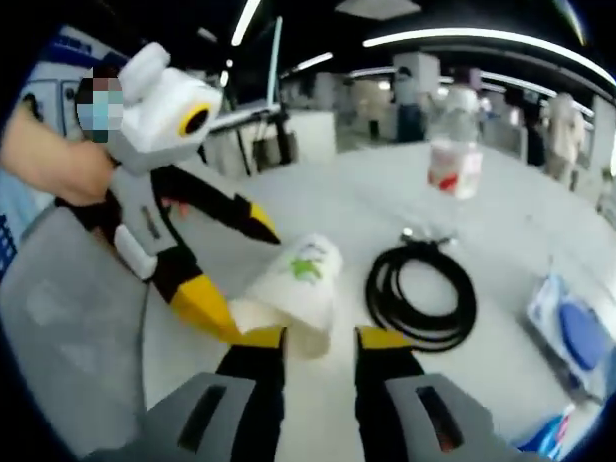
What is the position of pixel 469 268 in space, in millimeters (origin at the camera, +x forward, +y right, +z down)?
(178, 173, 40)

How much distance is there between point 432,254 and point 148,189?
251 mm

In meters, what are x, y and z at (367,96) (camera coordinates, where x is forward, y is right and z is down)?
(3.972, 1.306, -3.050)

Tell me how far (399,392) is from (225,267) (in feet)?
0.71

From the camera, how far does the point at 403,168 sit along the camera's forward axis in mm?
422

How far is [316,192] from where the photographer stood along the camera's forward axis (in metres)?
0.35

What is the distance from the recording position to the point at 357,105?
4.16 metres

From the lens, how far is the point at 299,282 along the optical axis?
12.4 centimetres

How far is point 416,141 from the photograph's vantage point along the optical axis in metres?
2.75

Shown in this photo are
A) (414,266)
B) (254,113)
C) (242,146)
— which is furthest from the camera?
(242,146)

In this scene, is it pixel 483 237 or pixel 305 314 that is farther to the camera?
pixel 483 237

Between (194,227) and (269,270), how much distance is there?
0.24 m

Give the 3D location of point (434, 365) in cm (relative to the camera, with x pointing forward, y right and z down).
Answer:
(11.2, 9.1, 9.9)

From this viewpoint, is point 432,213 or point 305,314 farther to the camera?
point 432,213

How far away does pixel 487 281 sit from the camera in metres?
0.16

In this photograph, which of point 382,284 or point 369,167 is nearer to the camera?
point 382,284

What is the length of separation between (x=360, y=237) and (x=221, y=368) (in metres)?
0.21

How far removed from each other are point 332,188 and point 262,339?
0.31 meters

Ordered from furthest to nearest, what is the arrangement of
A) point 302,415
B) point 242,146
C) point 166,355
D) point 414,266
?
point 242,146 → point 414,266 → point 166,355 → point 302,415

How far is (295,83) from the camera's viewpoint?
4.18 metres

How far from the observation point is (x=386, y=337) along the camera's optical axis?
0.288ft

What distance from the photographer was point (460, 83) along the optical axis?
1964 millimetres

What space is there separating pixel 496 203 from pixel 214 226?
494 mm
